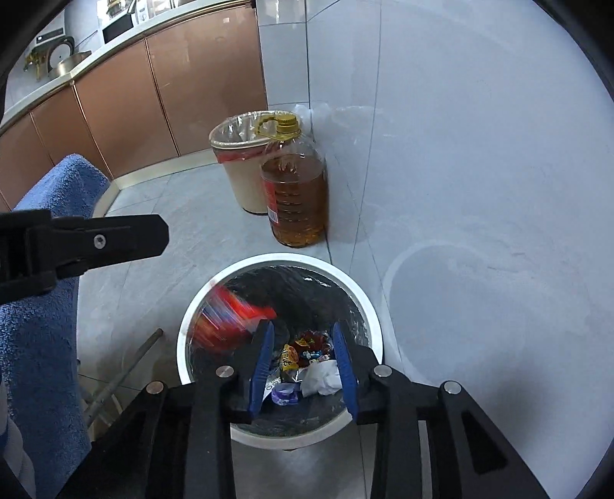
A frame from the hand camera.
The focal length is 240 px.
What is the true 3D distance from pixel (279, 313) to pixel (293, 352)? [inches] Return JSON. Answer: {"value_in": 2.9}
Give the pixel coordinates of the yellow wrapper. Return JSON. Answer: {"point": [288, 358]}
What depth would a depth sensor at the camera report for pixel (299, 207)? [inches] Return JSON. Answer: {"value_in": 22.2}
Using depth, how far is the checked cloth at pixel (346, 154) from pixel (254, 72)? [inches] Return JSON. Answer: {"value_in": null}
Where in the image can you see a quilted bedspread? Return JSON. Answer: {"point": null}
